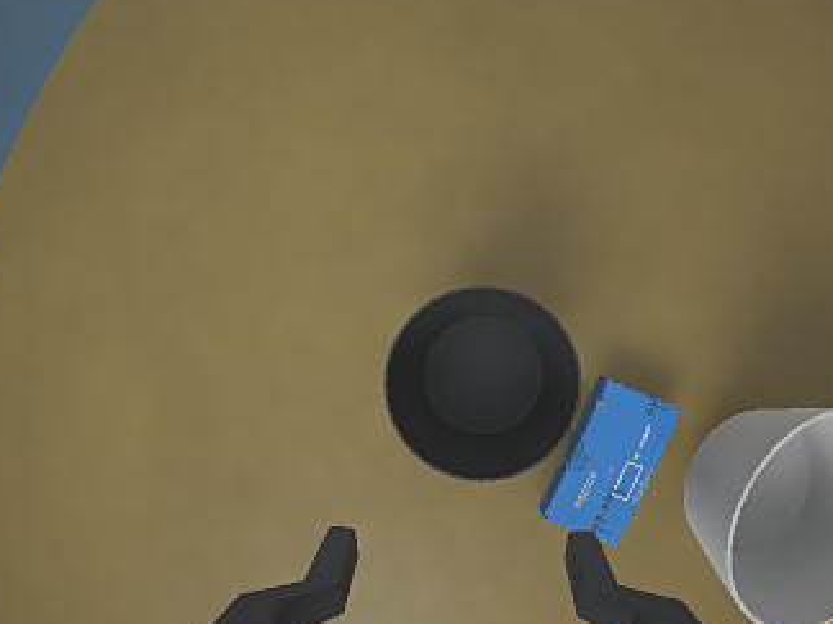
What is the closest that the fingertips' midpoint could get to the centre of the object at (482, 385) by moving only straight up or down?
47 mm
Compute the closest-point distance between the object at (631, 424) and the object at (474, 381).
22 mm
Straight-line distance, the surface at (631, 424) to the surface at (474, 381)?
82 mm
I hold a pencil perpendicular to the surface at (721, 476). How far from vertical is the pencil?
83°
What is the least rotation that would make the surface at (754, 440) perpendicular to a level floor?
7°
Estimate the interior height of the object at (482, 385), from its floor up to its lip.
55 mm
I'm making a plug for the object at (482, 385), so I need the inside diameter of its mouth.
78 mm
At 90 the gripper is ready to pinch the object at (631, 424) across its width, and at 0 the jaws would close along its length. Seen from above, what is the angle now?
67°
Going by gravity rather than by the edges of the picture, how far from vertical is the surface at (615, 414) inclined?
90°
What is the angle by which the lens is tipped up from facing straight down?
8°
